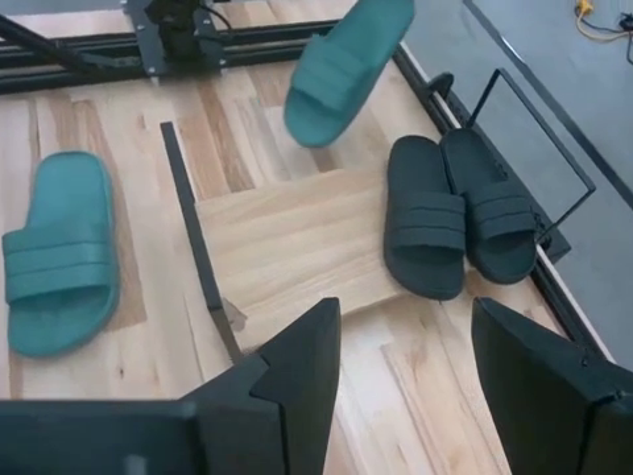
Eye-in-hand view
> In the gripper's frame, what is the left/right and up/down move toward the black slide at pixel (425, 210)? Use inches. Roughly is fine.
2 in to the right and 4 in down
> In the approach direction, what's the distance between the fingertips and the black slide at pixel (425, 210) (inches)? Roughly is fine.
16 in
